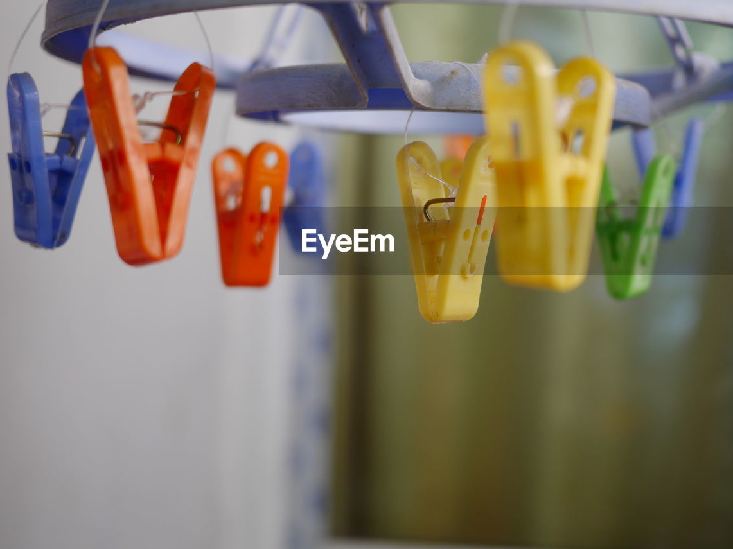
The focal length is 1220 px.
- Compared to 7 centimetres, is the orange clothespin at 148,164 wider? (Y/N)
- N
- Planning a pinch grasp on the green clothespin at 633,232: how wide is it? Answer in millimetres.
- 26 millimetres
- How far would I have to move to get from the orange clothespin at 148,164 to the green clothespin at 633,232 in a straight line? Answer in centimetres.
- 20.9 centimetres
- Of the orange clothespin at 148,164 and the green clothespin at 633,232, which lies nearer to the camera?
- the orange clothespin
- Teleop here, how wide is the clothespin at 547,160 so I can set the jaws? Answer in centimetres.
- 2.9 centimetres
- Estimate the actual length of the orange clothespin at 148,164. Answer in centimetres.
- 6.4 centimetres
